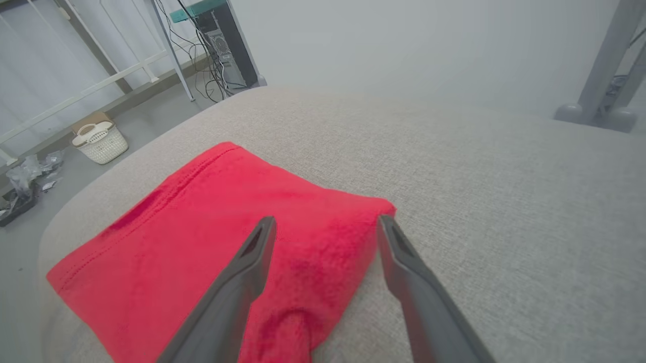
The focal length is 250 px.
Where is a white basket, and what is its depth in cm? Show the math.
Location: (99, 141)
Endpoints: (83, 153), (117, 129)
Span in the image = sqrt((117 - 83)**2 + (153 - 129)**2) = 42 px
Actual span ~ 17.6 cm
Depth = focal length * actual span / span in the image = 250 * 17.6 / 42 = 104.8 cm
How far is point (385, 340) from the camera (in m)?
0.127
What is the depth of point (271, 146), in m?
0.321
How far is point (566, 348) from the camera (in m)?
0.106
